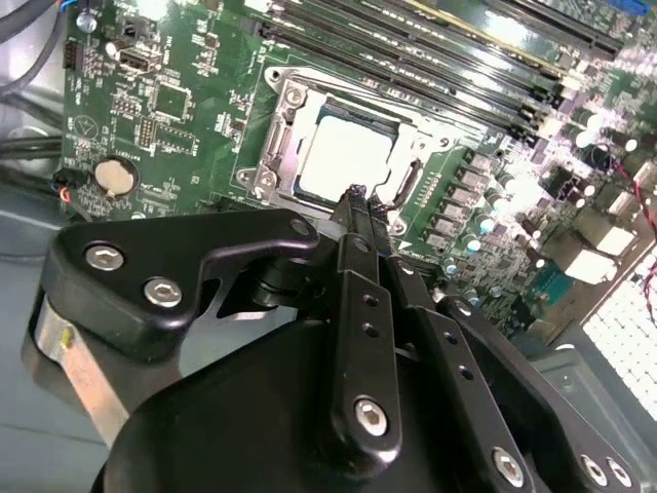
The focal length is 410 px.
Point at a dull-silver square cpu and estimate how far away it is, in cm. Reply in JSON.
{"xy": [341, 154], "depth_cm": 21.0}
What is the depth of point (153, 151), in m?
0.217
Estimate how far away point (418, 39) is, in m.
0.188
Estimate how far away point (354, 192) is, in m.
0.165
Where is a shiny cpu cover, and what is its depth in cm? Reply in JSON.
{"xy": [275, 139], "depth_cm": 20.8}
